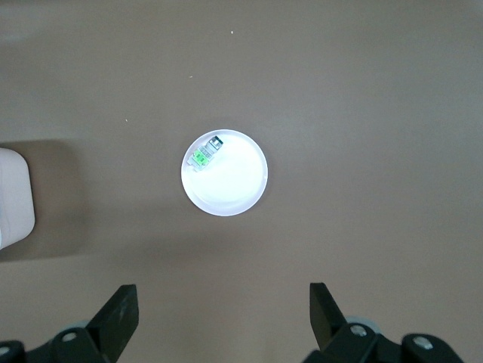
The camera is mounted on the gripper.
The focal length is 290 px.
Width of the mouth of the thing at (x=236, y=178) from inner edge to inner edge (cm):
17 cm
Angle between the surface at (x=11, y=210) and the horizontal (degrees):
79 deg
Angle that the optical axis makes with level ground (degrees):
86 deg
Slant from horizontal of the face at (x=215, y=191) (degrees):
1 deg
